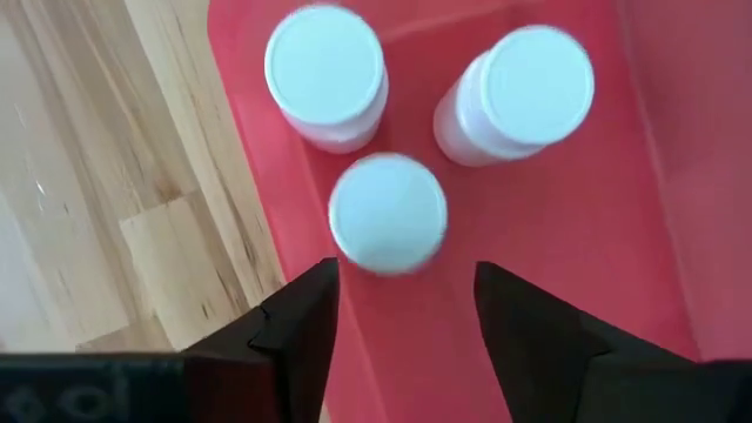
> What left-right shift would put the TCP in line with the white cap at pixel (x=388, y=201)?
Left 0.7 cm.
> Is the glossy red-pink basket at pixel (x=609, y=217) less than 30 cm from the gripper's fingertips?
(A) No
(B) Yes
(B) Yes
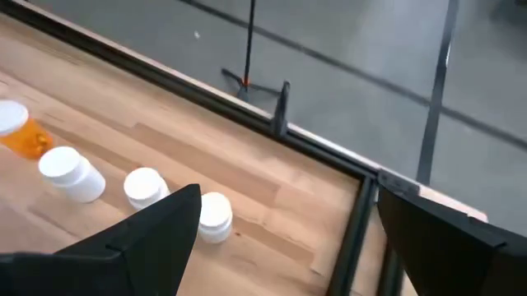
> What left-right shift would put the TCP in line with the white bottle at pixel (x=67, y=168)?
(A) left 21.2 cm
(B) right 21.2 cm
(A) left 21.2 cm
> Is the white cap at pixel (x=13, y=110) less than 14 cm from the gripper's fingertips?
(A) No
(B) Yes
(A) No
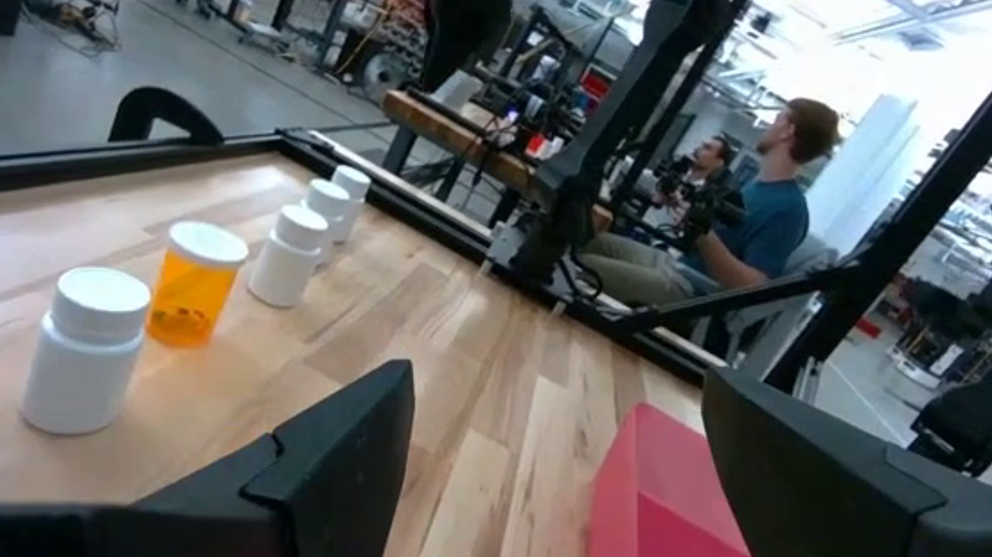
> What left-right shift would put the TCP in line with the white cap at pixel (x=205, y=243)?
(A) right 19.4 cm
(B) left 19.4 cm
(B) left 19.4 cm
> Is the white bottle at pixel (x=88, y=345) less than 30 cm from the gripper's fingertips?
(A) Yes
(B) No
(A) Yes
